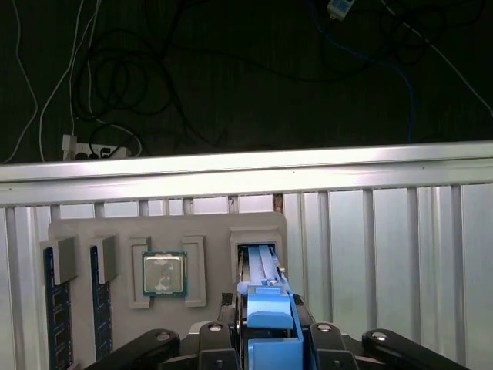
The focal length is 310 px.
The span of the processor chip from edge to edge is 1.4 inches.
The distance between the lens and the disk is 5.5 inches.
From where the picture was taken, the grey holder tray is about 10.3 inches away.
